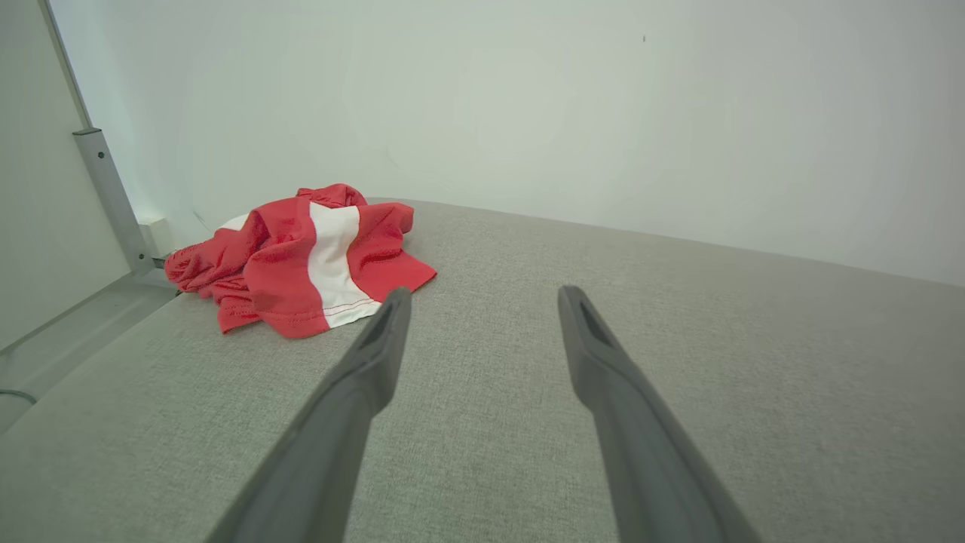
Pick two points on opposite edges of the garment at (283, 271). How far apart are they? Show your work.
Physical size ≈ 18.3 cm
Edge pixels: (213, 298), (411, 223)
Apparent size = √((411 - 213)² + (298 - 223)²) = 212 px
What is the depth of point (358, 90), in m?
0.627
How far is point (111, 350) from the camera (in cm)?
26.2
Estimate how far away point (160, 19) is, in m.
0.614
